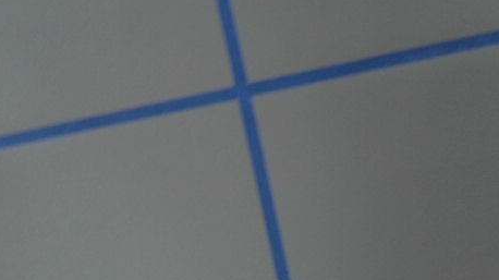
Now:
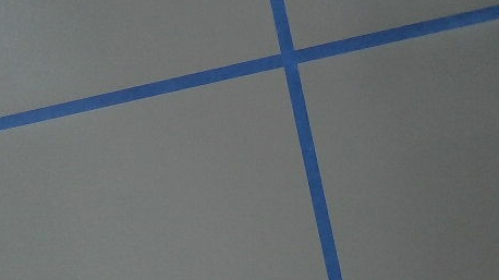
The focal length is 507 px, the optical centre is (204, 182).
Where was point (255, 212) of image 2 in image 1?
[209, 244]
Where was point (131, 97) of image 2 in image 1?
[85, 128]
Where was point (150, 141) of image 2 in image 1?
[105, 172]
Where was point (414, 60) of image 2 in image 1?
[368, 94]
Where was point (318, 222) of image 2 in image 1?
[271, 254]
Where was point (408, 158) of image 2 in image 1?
[359, 192]
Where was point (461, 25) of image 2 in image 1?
[416, 59]
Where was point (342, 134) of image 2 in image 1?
[295, 168]
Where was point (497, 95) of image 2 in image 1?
[449, 130]
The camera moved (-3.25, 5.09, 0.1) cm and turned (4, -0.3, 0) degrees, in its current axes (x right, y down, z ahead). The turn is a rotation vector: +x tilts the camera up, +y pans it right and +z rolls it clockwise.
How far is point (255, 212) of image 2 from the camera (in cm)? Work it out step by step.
Match in image 1: (209, 244)
Lens distortion: small
With the camera's turn undone = (209, 244) rotated by (-4, 0.3, 0) degrees = (212, 280)
Shift in y = 280 - 212 = 68 px
Pixels from centre = 280 - 182 = 98 px
Depth = (focal length × move down - pixels from centre × move ahead) / shift = (507 × 5.09 - 98 × 0.1) / 68 = (2580.63 - 9.8) / 68 = 2570.83 / 68 = 37.8 cm
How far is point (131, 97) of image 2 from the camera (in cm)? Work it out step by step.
Match in image 1: (85, 128)
Lens distortion: small
With the camera's turn undone = (85, 128) rotated by (-4, 0.3, 0) degrees = (88, 164)
Shift in y = 164 - 97 = 67 px
Pixels from centre = 164 - 182 = -18 px
Depth = (focal length × move down - pixels from centre × move ahead) / shift = (507 × 5.09 - (-18) × 0.1) / 67 = (2580.63 - (-1.8)) / 67 = 2582.43 / 67 = 38.5 cm
